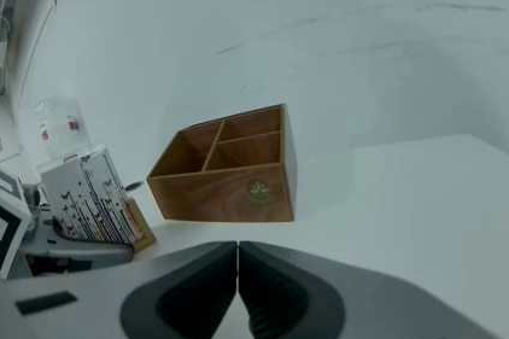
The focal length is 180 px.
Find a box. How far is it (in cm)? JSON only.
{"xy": [197, 186], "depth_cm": 22.0}
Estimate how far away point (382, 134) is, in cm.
42.9
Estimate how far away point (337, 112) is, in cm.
46.5
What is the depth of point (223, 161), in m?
0.25
